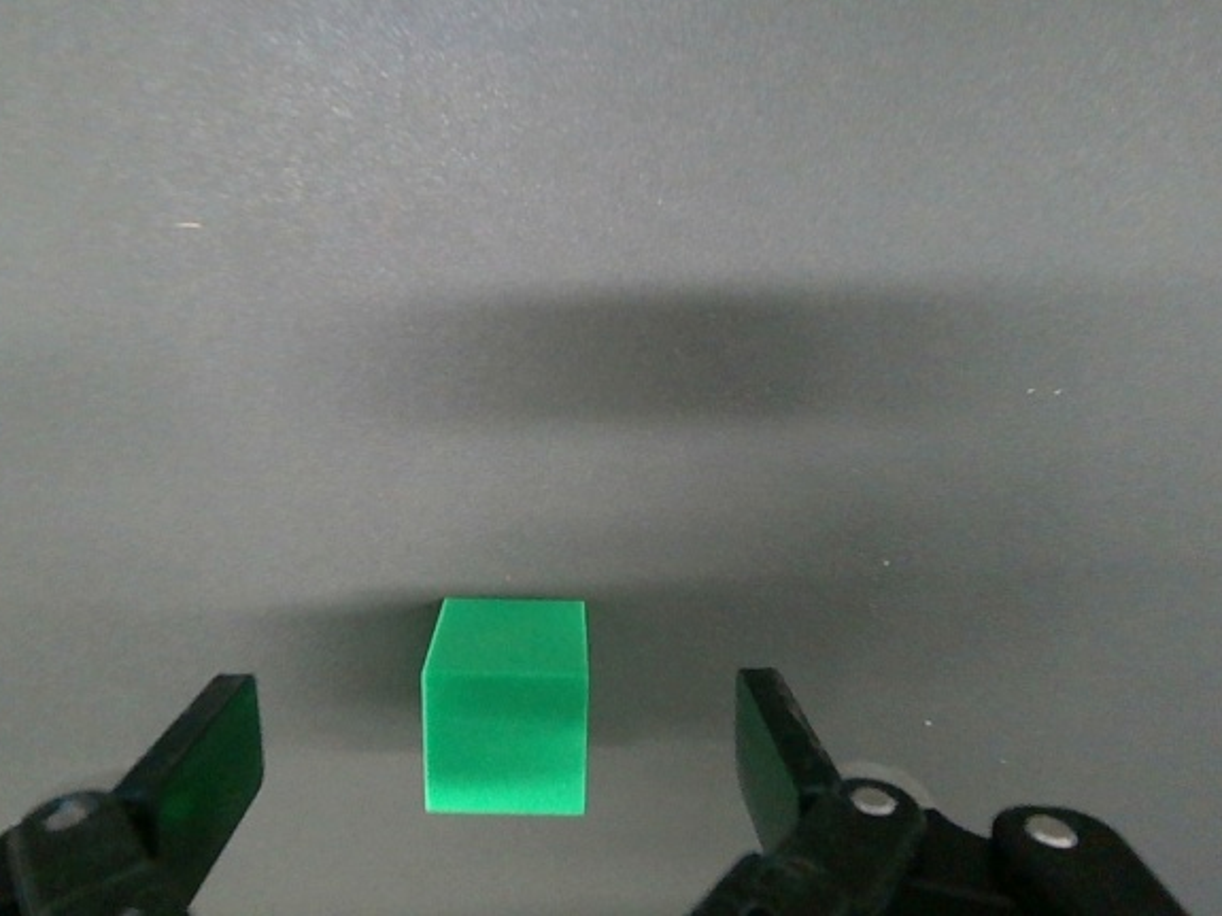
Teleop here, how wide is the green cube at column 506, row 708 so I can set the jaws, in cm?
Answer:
3cm
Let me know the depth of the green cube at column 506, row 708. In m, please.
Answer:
0.17m
